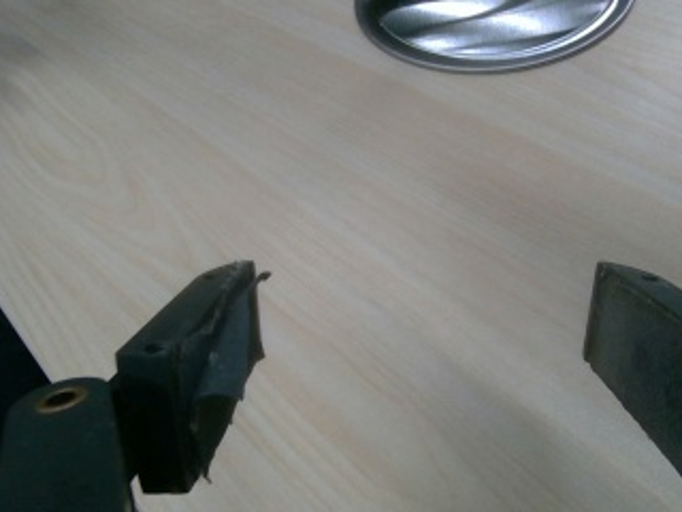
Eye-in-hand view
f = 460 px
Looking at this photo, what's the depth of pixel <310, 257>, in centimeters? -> Relative to the camera, pixel <310, 257> sits at a depth of 18.1 cm.
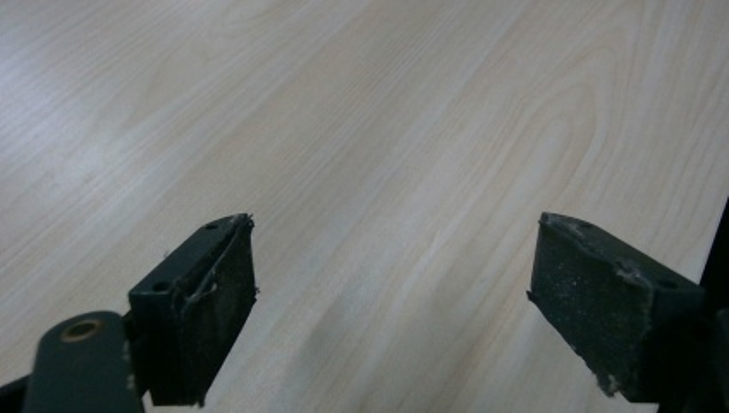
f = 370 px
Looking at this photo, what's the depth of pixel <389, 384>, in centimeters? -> Relative to the camera, pixel <389, 384> sits at a depth of 11.6 cm.
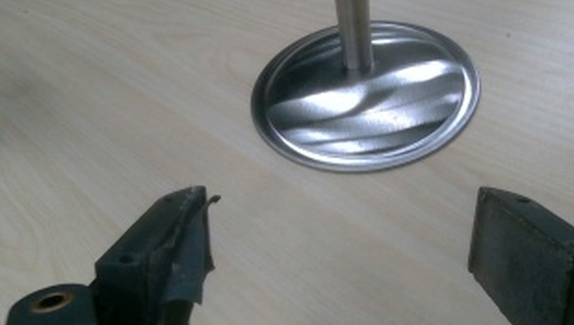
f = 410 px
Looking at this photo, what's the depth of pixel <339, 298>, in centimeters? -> Relative to the camera, pixel <339, 298> sits at a depth of 18.3 cm.
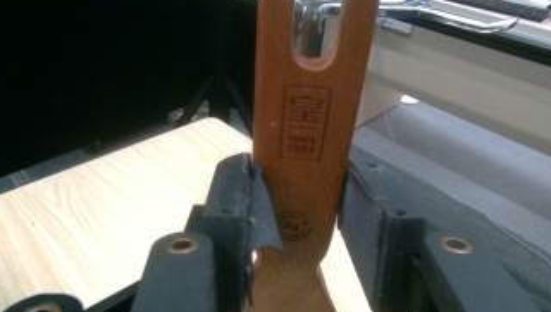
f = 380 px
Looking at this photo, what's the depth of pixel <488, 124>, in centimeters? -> Relative to the camera, pixel <488, 124> sits at a depth of 145.8 cm.
